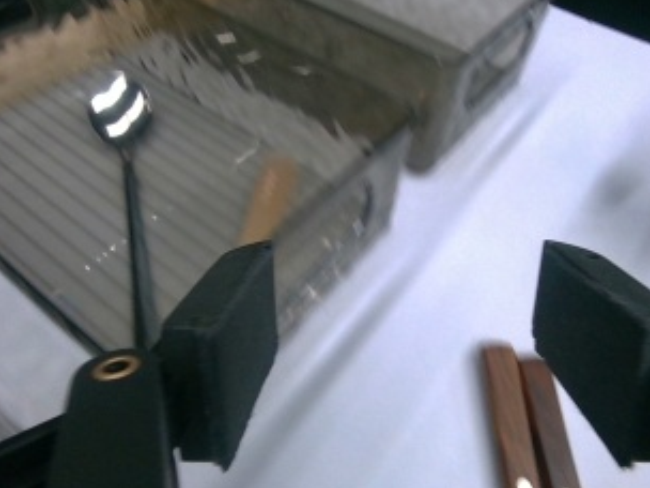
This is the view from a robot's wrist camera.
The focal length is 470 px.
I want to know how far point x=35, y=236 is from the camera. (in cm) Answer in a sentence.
From where the picture was taken, point x=35, y=236 is about 24.9 cm away.

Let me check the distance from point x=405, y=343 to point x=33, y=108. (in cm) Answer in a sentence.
Point x=405, y=343 and point x=33, y=108 are 27.3 cm apart.

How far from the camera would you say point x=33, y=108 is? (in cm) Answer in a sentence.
Point x=33, y=108 sits 30.7 cm from the camera.

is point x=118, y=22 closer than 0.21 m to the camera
No

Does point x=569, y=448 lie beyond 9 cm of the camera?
Yes

